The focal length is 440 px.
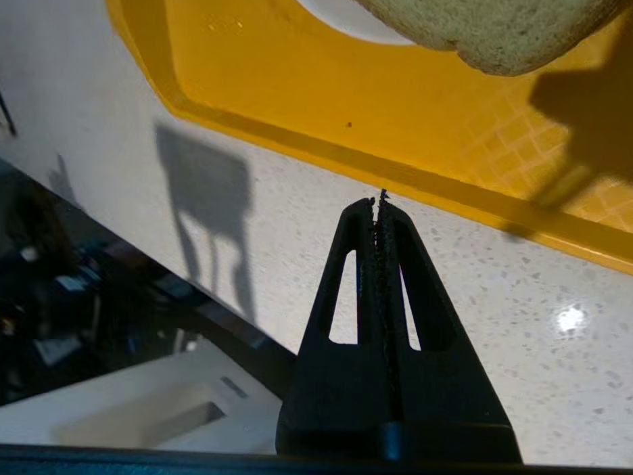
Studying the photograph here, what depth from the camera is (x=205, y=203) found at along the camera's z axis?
0.381 m

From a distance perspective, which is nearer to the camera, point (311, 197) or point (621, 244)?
point (621, 244)

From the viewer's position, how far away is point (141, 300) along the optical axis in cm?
57.8

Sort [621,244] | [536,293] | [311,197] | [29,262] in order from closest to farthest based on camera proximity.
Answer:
1. [621,244]
2. [536,293]
3. [311,197]
4. [29,262]

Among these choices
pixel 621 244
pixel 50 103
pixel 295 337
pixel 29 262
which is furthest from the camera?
pixel 29 262

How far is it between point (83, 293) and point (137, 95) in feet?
1.087

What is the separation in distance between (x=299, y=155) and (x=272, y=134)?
0.029m

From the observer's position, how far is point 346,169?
0.236 m

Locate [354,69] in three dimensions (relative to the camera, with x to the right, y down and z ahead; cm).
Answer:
(1.9, -8.7, 22.4)

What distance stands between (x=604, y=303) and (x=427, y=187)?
0.091 meters

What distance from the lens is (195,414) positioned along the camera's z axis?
17.77 inches

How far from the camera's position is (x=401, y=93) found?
0.689 ft

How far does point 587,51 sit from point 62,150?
598mm

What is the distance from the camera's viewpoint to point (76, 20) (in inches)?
16.76

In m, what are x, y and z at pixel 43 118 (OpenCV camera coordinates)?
(-0.355, -0.154, 0.578)

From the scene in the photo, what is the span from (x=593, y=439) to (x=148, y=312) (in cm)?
50.1

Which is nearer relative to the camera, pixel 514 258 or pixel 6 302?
pixel 514 258

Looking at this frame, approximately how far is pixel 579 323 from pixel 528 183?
0.069 m

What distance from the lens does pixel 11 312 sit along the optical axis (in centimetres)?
54.3

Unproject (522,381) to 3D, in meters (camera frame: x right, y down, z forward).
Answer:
(0.107, 0.075, 0.223)

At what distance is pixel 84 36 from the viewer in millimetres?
429

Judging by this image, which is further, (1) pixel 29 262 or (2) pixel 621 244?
(1) pixel 29 262

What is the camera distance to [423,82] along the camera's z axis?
200 millimetres
